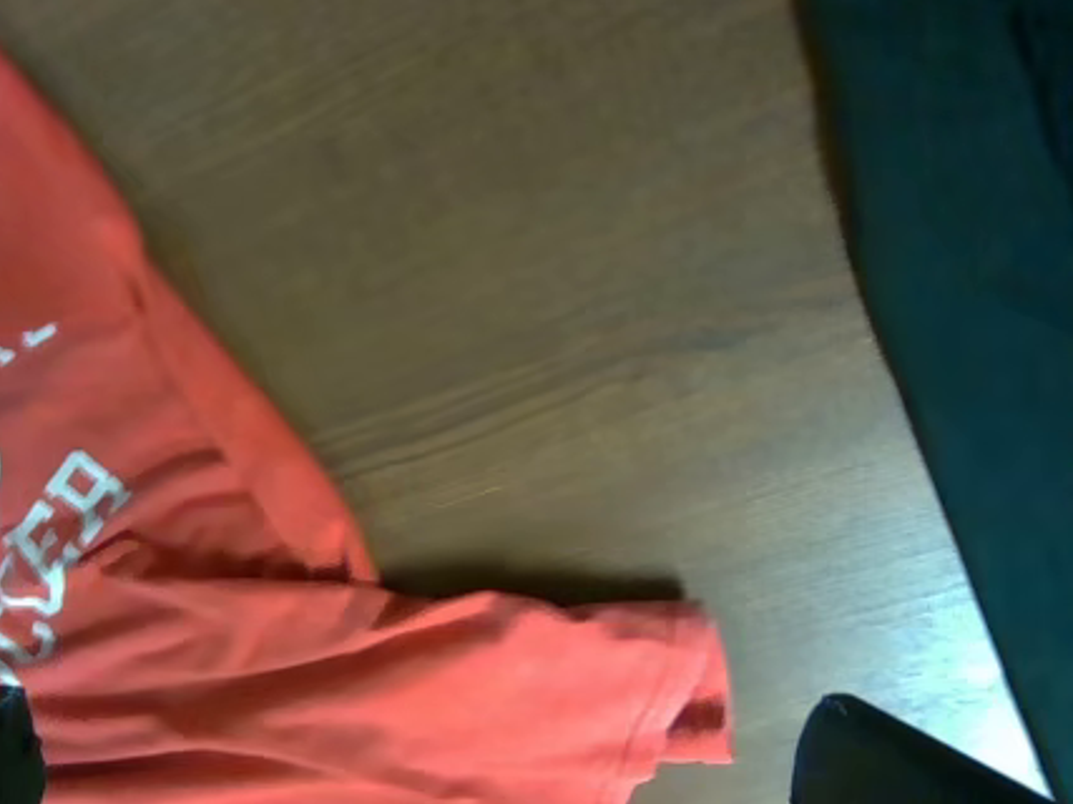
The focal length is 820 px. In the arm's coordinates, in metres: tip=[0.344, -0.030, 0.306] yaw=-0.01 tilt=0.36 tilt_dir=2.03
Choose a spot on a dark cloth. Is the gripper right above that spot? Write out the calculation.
Dark cloth: at (1054, 315)
Going straight down, the gripper lands at: (530, 439)
Error right in the picture: about 0.226 m
Error up in the picture: about 0.060 m
Picture right, in the arm's axes = (cos(yaw), sin(yaw)) = (cos(-0.01), sin(-0.01)) = (1.000, -0.010)
Picture up, in the arm's axes = (-sin(yaw), cos(yaw)) = (0.010, 1.000)
Move = error right * picture right + error up * picture up = 0.226 * (1.000, -0.010) + 0.060 * (0.010, 1.000) = (0.227, 0.058) m
Goal = tip + move = (0.344, -0.030) + (0.227, 0.058) = (0.571, 0.028) m
Distance to move = sqrt(0.227^2 + 0.058^2) = 0.234 m
Lined up (within 0.02 m)? 0.234 >= 0.02, so no
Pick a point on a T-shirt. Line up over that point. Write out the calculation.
T-shirt: at (1, 491)
Going straight down, the gripper lands at: (530, 439)
Error right in the picture: about -0.285 m
Error up in the picture: about -0.033 m
Picture right, in the arm's axes = (cos(yaw), sin(yaw)) = (cos(-0.01), sin(-0.01)) = (1.000, -0.010)
Picture up, in the arm's axes = (-sin(yaw), cos(yaw)) = (0.010, 1.000)
Move = error right * picture right + error up * picture up = -0.285 * (1.000, -0.010) + (-0.033) * (0.010, 1.000) = (-0.285, -0.030) m
Goal = tip + move = (0.344, -0.030) + (-0.285, -0.030) = (0.059, -0.060) m
Distance to move = sqrt((-0.285)^2 + (-0.030)^2) = 0.287 m
Lined up before moving (within 0.02 m)? 0.287 >= 0.02, so no
